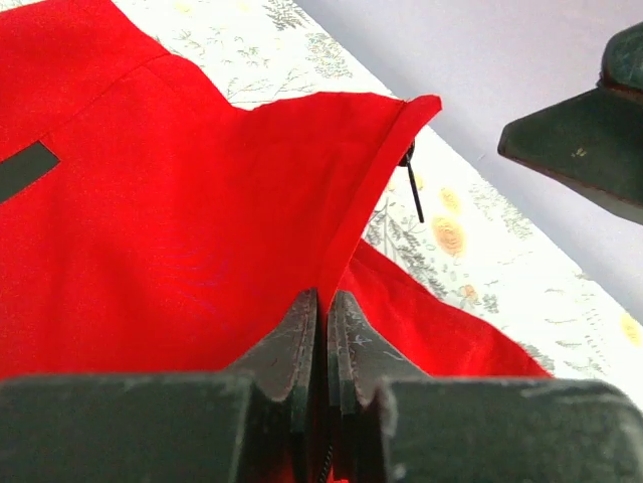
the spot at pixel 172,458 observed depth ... 3.0 cm
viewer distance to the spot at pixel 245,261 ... 19.1 cm
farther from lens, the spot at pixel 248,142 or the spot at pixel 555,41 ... the spot at pixel 555,41
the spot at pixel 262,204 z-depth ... 19.6 cm
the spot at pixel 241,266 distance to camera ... 19.1 cm
